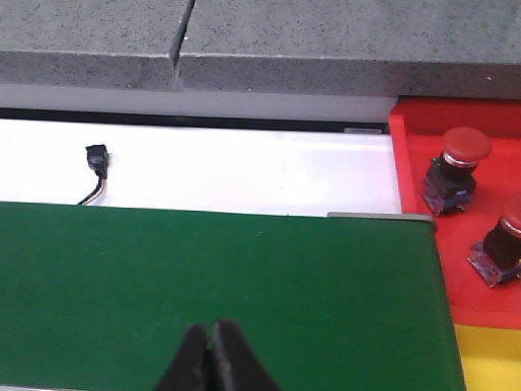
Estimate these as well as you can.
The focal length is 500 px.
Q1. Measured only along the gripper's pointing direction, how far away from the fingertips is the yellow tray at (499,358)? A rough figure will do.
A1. About 21 cm, forward only.

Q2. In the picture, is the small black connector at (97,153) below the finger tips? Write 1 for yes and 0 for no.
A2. 0.

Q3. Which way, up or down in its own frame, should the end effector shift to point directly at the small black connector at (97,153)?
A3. Move the gripper down.

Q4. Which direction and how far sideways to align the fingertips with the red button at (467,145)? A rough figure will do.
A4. About 20 cm to the right, I think.

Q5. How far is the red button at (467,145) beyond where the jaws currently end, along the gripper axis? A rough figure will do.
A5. About 30 cm.

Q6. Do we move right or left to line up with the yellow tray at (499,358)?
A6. Right!

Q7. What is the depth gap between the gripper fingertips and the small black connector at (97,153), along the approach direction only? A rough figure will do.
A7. It's 41 cm.

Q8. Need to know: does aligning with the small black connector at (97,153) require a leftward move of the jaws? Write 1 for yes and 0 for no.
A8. 1

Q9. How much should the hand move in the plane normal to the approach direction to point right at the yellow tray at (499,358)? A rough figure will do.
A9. Move the gripper 21 cm to the right and 15 cm down.

